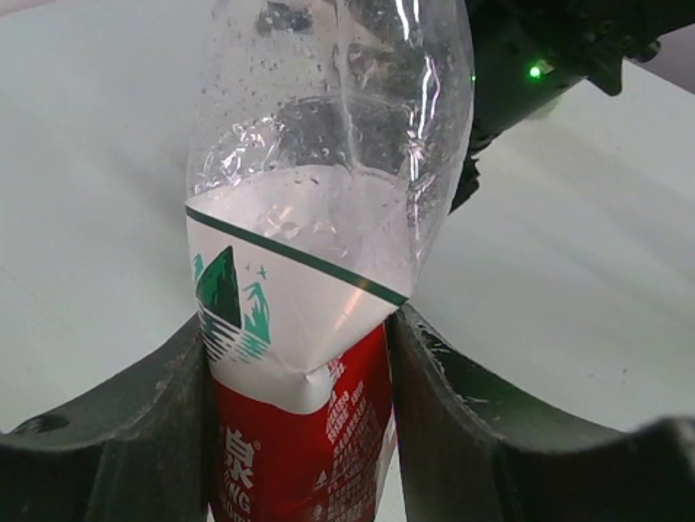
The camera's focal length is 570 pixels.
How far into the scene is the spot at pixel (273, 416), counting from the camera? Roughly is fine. Approximately 11 cm
